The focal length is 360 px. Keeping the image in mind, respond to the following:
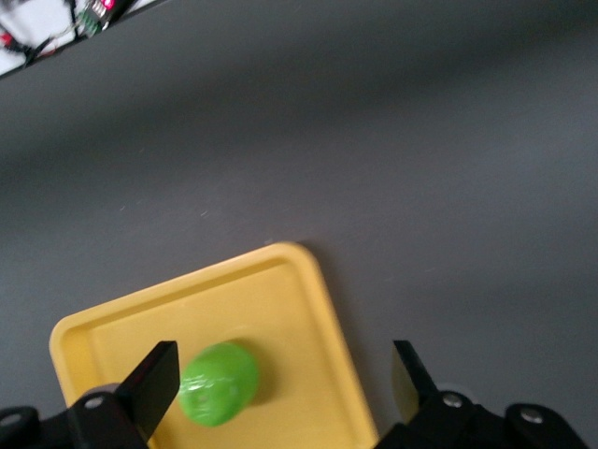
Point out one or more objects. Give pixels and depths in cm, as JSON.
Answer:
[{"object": "tray", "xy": [299, 298], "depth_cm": 38.8}, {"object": "apple", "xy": [220, 383], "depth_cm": 32.4}]

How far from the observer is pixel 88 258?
433mm

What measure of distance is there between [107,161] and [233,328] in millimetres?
246

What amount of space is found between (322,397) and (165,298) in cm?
20.2

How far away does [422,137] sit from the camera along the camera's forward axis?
36.5 cm

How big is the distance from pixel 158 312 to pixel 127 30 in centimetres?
32.9

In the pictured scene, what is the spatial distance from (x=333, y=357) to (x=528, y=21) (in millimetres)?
376

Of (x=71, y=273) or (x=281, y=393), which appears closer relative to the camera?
(x=281, y=393)

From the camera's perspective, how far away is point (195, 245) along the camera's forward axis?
1.344ft

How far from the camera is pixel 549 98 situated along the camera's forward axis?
0.344m

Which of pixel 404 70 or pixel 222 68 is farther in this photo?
pixel 222 68

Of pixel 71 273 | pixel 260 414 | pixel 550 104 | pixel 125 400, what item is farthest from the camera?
pixel 71 273

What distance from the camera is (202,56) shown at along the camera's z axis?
40.1cm

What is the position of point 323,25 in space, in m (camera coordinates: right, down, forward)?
(0.023, -0.210, 0.377)

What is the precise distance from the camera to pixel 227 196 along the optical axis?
0.401 m

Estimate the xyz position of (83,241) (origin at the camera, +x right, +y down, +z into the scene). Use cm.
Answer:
(-26.3, 1.9, 43.3)

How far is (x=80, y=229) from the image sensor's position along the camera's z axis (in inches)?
17.06

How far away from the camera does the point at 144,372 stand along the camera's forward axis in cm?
12.3
